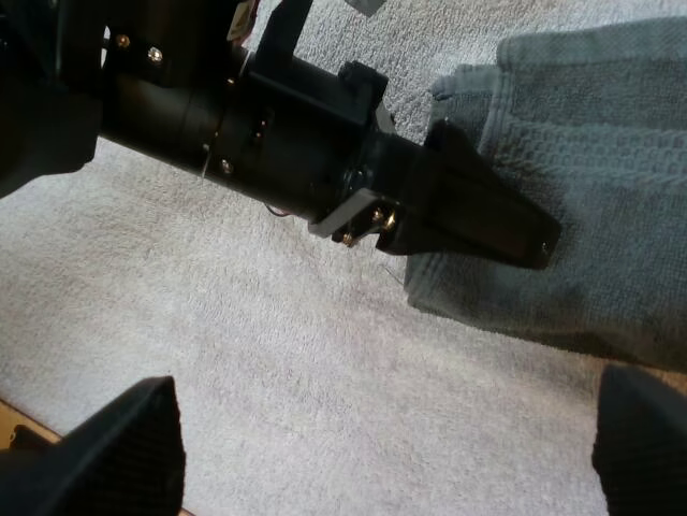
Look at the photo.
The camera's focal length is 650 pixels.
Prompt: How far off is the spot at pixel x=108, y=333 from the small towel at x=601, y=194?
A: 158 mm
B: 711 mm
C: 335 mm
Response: C

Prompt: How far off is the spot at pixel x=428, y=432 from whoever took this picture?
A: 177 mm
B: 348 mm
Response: B

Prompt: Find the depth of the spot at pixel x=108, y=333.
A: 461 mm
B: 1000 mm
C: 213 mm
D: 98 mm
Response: A

